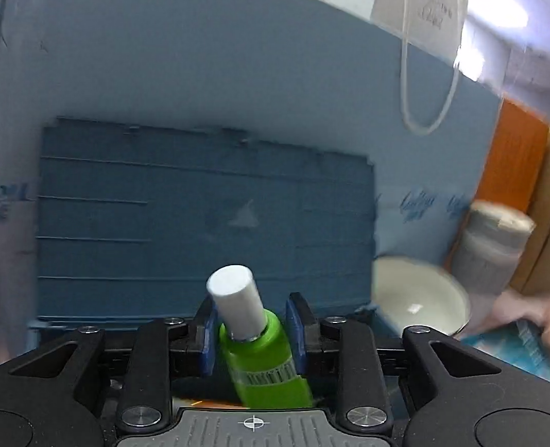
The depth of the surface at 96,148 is 6.6 in.
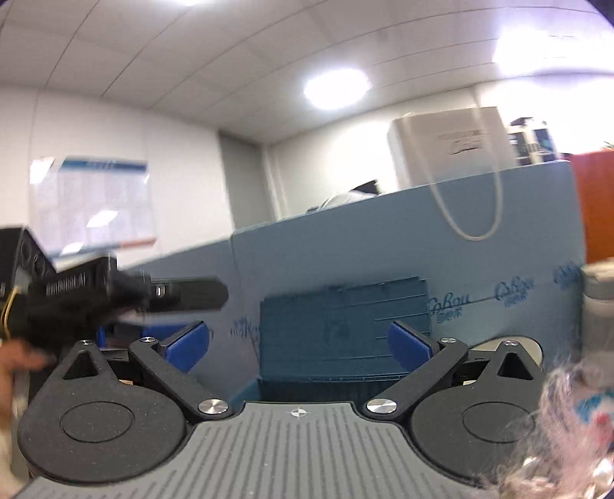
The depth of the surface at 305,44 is 78.8 in.
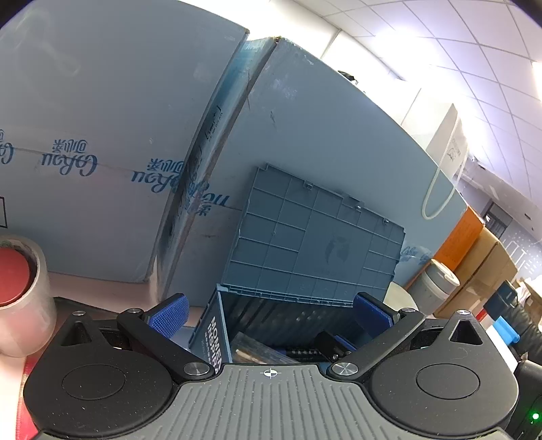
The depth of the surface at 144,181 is 7.3 in.
